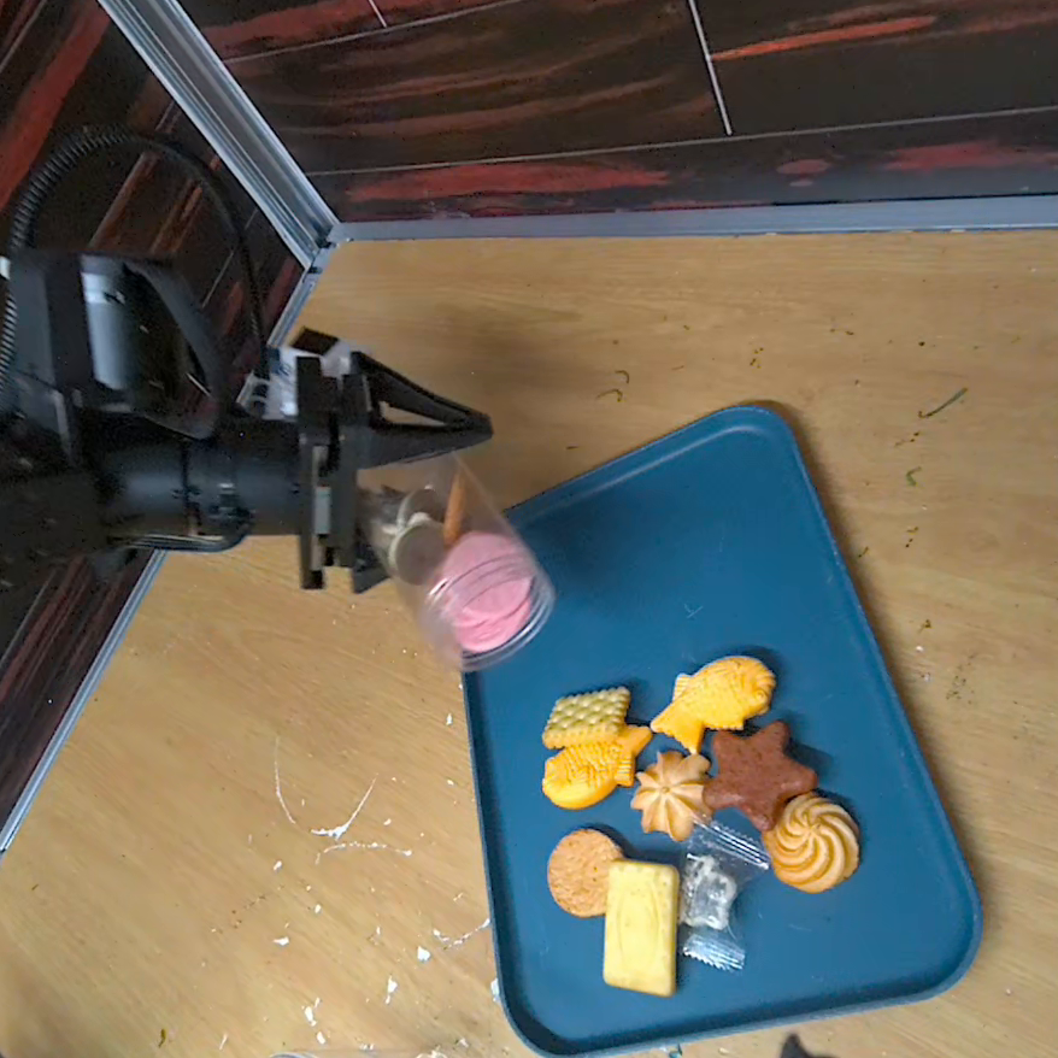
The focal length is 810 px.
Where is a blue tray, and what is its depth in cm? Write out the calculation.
Location: (687, 545)
Opposite edges: (555, 488), (770, 1025)
Span in pixels = √((770 - 555)² + (1025 - 488)²) = 578 px
True span ≈ 30.9 cm
Depth = focal length × true span / span in pixels = 810 × 30.9 / 578 = 43.3 cm
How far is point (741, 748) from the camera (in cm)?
39.1
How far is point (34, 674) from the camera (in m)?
0.76
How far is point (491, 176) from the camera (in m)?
0.65
